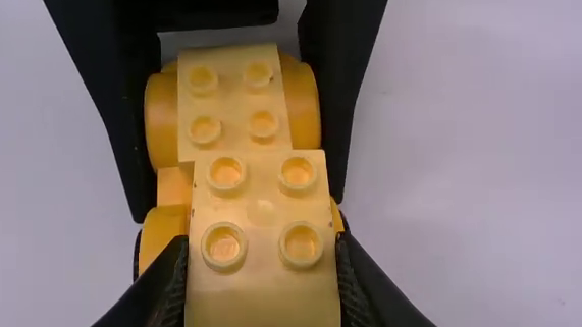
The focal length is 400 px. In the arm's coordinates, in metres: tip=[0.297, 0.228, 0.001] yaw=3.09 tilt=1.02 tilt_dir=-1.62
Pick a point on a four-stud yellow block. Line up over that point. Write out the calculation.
Four-stud yellow block: pixel (263, 260)
Going straight down, the gripper lands at: (265, 257)
Error right in the picture: about 0.000 m
Error up in the picture: about -0.003 m
Picture right, in the arm's axes = (cos(yaw), sin(yaw)) = (cos(3.09), sin(3.09)) = (-0.999, 0.052)
Picture up, in the arm's axes = (-sin(yaw), cos(yaw)) = (-0.052, -0.999)
Move = error right * picture right + error up * picture up = 0.000 * (-0.999, 0.052) + (-0.003) * (-0.052, -0.999) = (0.000, 0.003) m
Target = tip + move = (0.297, 0.228) + (0.000, 0.003) = (0.297, 0.231) m
Length of the move = sqrt(0.000^2 + 0.003^2) = 0.003 m
Lined up before the move (within 0.02 m)? 0.003 < 0.02, so yes
